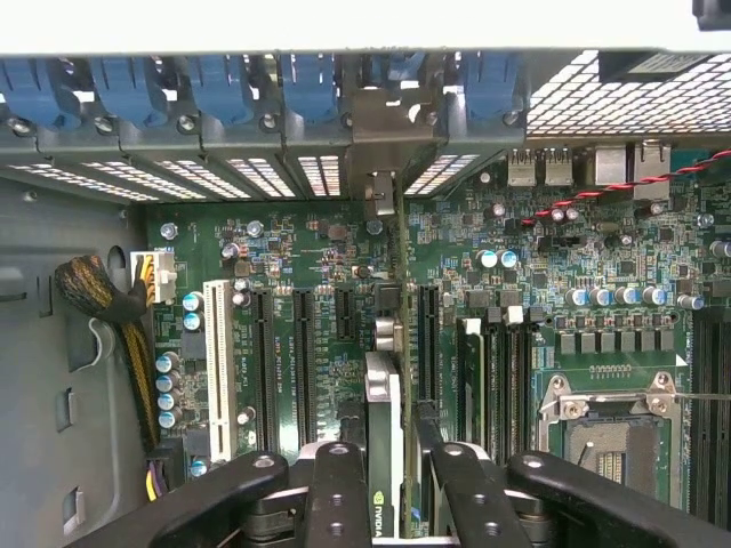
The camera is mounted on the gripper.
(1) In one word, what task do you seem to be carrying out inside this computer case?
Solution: Assembly
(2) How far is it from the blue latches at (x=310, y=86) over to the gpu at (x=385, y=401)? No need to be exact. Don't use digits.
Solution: nine centimetres
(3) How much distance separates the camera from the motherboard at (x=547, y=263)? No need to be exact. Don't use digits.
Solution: twenty-three centimetres
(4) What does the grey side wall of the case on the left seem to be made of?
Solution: It seems to be made of sheet metal.
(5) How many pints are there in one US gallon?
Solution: There are eight pints in one US gallon.
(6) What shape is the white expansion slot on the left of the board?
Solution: A long, narrow rectangle
